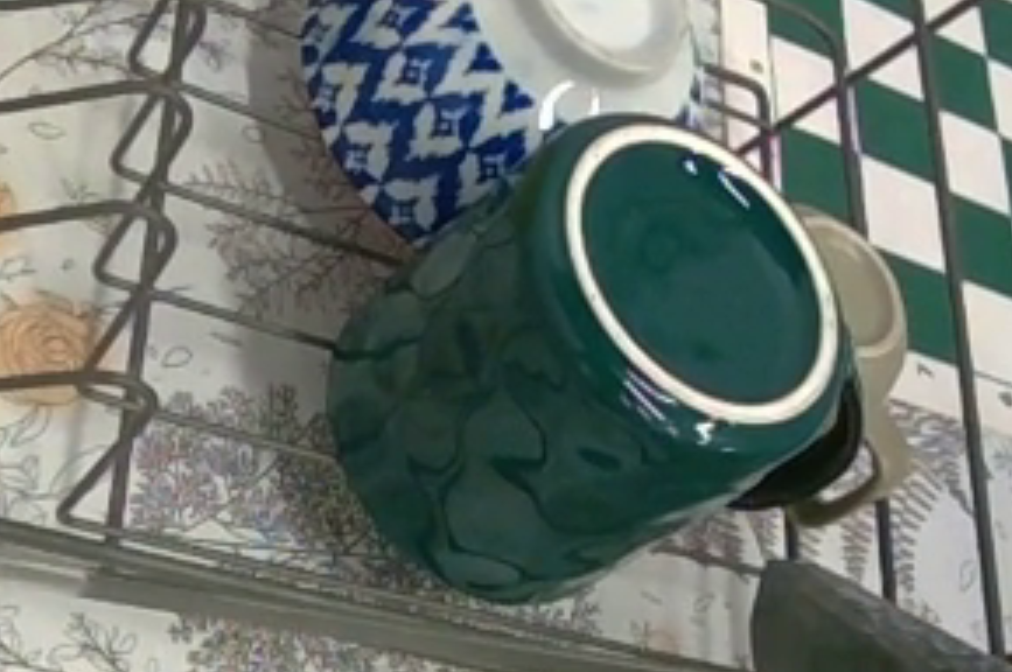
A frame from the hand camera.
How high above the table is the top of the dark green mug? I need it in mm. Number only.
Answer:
112
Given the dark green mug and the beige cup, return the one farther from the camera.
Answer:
beige cup
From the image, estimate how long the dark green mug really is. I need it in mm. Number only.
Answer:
114
